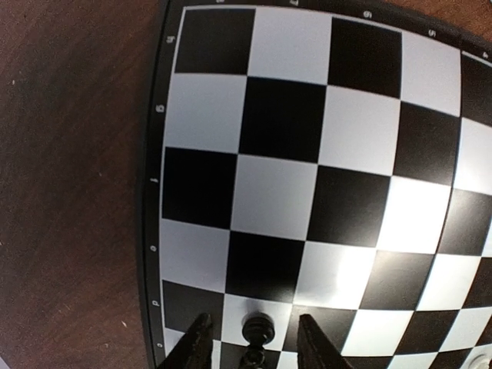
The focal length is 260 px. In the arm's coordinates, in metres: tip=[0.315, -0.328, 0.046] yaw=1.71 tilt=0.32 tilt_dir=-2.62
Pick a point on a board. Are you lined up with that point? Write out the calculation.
Board: at (317, 176)
Going straight down, the gripper lands at: (260, 302)
Error right in the picture ~ 0.022 m
Error up in the picture ~ 0.057 m
Picture right, in the arm's axes = (cos(yaw), sin(yaw)) = (cos(1.71), sin(1.71)) = (-0.139, 0.990)
Picture up, in the arm's axes = (-sin(yaw), cos(yaw)) = (-0.990, -0.139)
Move = error right * picture right + error up * picture up = 0.022 * (-0.139, 0.990) + 0.057 * (-0.990, -0.139) = (-0.059, 0.014) m
Target = tip + move = (0.315, -0.328) + (-0.059, 0.014) = (0.256, -0.314) m
Distance to move = sqrt((-0.059)**2 + 0.014**2) = 0.061 m
Lined up (within 0.02 m)? 0.061 >= 0.02, so no
